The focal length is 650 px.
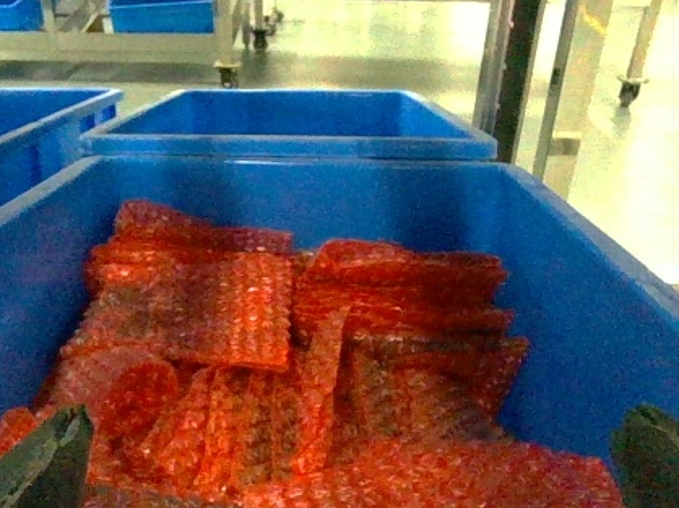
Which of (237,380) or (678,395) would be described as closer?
(678,395)

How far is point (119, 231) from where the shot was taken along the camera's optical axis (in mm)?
479

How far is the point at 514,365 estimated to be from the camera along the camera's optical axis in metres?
0.427

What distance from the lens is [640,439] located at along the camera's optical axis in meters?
0.097

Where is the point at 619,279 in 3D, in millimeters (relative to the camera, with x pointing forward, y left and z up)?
(311, -128, -12)

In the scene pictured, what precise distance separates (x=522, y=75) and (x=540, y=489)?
24.27 inches

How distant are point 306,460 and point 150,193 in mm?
308

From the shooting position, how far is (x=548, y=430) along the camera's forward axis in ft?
1.223

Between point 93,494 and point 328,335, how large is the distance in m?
0.177

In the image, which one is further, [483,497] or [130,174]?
[130,174]

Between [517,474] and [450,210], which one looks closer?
[517,474]

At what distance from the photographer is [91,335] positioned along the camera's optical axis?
15.16 inches

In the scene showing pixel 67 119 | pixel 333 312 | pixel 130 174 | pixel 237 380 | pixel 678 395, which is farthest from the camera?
pixel 67 119

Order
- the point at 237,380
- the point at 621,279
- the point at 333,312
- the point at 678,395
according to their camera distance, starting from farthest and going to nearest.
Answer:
the point at 333,312 → the point at 237,380 → the point at 621,279 → the point at 678,395

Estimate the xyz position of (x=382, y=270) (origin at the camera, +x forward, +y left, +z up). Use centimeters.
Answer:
(44.7, -2.8, -1.2)

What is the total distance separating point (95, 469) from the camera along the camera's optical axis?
0.267 meters

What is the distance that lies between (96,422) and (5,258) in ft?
0.380

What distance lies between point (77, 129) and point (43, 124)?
9.4 cm

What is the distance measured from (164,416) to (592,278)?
226mm

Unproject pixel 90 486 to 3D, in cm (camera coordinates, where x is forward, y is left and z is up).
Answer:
(24.8, 9.9, -9.3)

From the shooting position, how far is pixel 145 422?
31.1cm

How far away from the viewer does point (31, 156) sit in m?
0.646

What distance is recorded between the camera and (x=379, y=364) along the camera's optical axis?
407 millimetres
